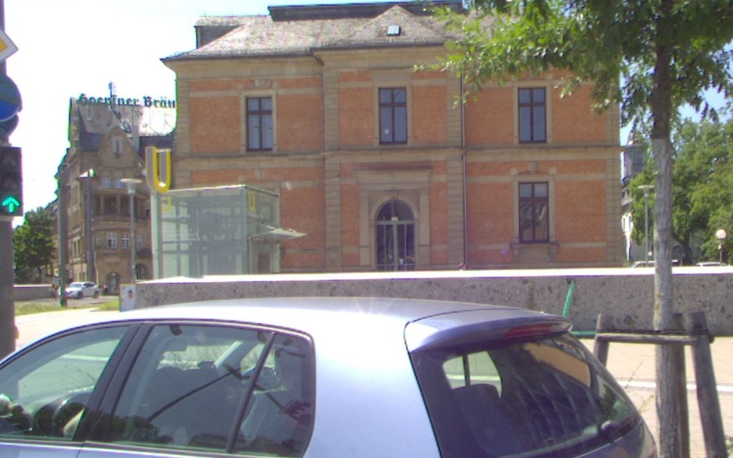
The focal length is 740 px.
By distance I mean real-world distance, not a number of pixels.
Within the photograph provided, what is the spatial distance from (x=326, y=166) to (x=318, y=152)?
120 centimetres

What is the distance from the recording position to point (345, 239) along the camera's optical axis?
32.9 m

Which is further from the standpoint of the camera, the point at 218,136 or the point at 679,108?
the point at 218,136

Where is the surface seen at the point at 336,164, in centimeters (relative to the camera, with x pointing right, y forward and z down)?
(-126, 3307, -271)

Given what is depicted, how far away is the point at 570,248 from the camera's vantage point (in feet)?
106

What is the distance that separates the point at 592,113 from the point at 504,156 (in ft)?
94.0

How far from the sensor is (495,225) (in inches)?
1288

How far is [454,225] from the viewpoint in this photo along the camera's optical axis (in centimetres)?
3216

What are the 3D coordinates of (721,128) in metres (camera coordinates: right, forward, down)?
(2.45, 4.99, -0.67)

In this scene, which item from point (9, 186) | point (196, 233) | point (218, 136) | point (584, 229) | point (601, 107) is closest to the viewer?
point (601, 107)

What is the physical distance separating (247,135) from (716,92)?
31.2 meters

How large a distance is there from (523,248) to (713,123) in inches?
1105

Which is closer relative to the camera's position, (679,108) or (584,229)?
(679,108)

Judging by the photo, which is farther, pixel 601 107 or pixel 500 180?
pixel 500 180

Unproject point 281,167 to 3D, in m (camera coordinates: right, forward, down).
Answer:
(-3.81, 34.21, -2.64)

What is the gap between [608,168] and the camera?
3209cm

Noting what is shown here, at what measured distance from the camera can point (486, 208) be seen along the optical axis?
32.8m

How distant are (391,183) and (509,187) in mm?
5252

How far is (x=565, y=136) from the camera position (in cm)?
3254

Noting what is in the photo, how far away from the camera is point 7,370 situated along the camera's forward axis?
3.18 meters

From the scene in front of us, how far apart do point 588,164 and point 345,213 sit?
10.9 metres

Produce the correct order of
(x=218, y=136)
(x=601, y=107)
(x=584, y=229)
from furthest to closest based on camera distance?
(x=218, y=136)
(x=584, y=229)
(x=601, y=107)

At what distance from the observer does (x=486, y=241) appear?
32.7 metres
